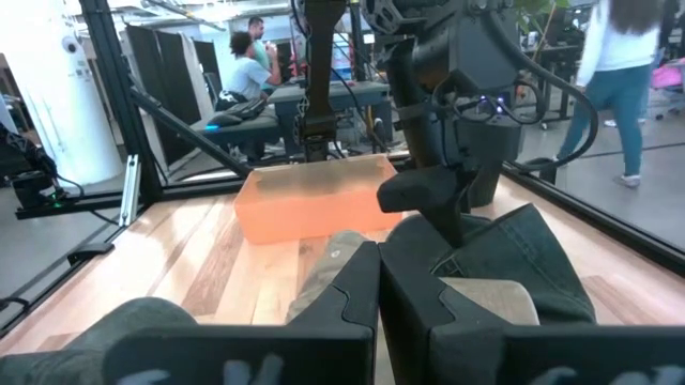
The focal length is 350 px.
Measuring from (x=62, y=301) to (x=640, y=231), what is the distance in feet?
2.35

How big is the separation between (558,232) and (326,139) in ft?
1.46

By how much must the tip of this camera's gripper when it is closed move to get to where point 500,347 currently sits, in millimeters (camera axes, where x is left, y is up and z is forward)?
(-7, 2, -71)

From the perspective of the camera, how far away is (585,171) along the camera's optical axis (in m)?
3.10

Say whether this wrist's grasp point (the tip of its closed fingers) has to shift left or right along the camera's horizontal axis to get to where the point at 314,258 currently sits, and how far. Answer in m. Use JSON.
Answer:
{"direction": "left", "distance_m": 0.050}

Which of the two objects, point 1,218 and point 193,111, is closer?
point 1,218

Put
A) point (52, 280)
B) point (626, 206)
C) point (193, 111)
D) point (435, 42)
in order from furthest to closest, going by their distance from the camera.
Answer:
point (193, 111) > point (626, 206) > point (52, 280) > point (435, 42)

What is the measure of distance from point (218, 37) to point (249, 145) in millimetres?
3254

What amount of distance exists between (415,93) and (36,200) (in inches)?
32.50

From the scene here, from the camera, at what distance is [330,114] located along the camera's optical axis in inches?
27.06

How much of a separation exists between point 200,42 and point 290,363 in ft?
15.29

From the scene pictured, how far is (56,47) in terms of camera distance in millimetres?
3230

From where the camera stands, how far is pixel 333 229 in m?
0.51

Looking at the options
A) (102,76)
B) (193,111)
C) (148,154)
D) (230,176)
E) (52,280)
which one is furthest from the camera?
(193,111)

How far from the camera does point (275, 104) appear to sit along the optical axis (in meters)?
1.24

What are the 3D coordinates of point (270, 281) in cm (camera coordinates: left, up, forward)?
(9.0, -10.7, 42.6)

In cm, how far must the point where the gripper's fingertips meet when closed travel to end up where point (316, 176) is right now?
53.9

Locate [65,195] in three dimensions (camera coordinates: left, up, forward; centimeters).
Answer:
(61.5, -0.1, 76.0)

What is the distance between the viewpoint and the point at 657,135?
12.128 ft

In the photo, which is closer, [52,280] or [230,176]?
[52,280]

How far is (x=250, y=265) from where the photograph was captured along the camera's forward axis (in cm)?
46.5

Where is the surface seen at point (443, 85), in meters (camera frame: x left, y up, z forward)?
(-0.079, 0.087, 0.274)

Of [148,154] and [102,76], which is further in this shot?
[148,154]

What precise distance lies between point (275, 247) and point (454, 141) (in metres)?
0.30

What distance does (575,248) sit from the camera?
42.2 cm

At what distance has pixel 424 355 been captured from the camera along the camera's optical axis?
6.2 cm

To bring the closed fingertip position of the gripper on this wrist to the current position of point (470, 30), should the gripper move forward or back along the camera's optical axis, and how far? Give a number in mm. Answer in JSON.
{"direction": "forward", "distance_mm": 137}
